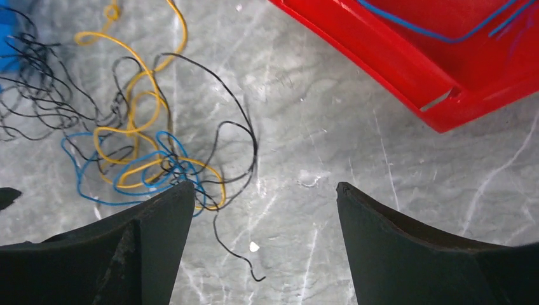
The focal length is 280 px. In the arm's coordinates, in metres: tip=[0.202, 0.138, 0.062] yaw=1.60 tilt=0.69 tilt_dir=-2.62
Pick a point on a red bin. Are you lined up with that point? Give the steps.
Red bin: pixel (432, 70)
Going straight down, the gripper lands at: (294, 158)
Offset right in the picture: about 0.075 m
Offset up in the picture: about 0.061 m
Picture right, in the arm's axes = (cos(yaw), sin(yaw)) = (cos(1.60), sin(1.60)) = (-0.029, 1.000)
Picture up, in the arm's axes = (-sin(yaw), cos(yaw)) = (-1.000, -0.029)
Move = offset right * picture right + offset up * picture up = 0.075 * (-0.029, 1.000) + 0.061 * (-1.000, -0.029) = (-0.063, 0.073) m
Goal = tip + move = (0.202, 0.138) + (-0.063, 0.073) = (0.139, 0.211) m
Distance to move = sqrt((-0.063)^2 + 0.073^2) = 0.096 m
Lined up (within 0.02 m)? 0.096 >= 0.02, so no
